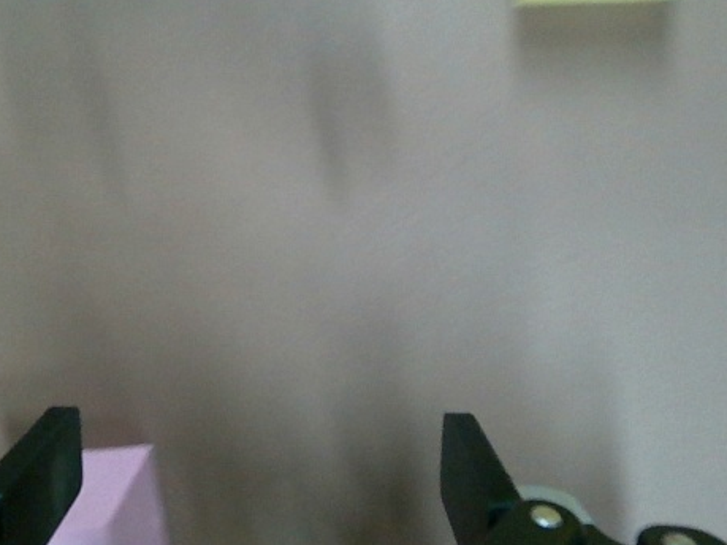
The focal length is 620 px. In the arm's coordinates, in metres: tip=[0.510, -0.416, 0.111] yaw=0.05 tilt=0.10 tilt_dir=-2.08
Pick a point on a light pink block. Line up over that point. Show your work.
Light pink block: pixel (111, 542)
Going straight down, the gripper lands at: (292, 304)
Offset right in the picture ≈ -0.070 m
Offset up in the picture ≈ -0.082 m
Picture right, in the arm's axes = (cos(yaw), sin(yaw)) = (cos(0.05), sin(0.05)) = (0.999, 0.050)
Picture up, in the arm's axes = (-sin(yaw), cos(yaw)) = (-0.050, 0.999)
Move = offset right × picture right + offset up × picture up = -0.070 × (0.999, 0.050) + (-0.082) × (-0.050, 0.999) = (-0.066, -0.085) m
Goal = tip + move = (0.510, -0.416) + (-0.066, -0.085) = (0.444, -0.501) m
Distance to move = √((-0.066)² + (-0.085)²) = 0.108 m
Lined up already (within 0.02 m)? 0.108 ≥ 0.02, so no
